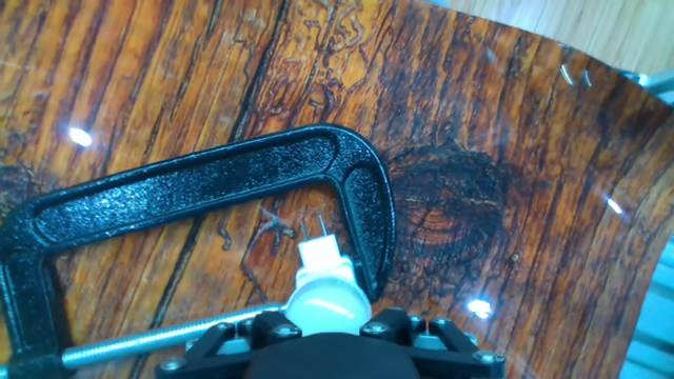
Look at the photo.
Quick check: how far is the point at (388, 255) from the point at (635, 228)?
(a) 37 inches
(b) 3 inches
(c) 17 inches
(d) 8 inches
(d)
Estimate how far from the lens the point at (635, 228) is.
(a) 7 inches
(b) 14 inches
(b)
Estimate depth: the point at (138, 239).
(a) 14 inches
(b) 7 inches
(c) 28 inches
(a)
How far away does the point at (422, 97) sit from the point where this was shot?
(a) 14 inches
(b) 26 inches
(a)
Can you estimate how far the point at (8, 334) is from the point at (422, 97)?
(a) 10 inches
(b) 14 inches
(b)
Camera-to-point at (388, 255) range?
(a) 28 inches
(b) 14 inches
(b)
